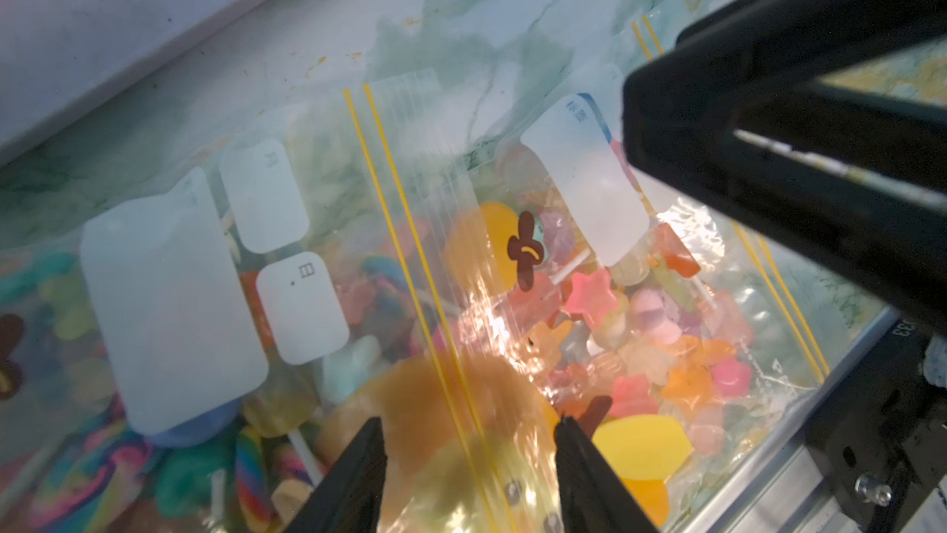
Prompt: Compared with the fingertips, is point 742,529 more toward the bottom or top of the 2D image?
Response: bottom

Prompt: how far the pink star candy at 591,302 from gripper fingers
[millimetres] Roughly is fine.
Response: 69 millimetres

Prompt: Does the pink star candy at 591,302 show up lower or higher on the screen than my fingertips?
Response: higher

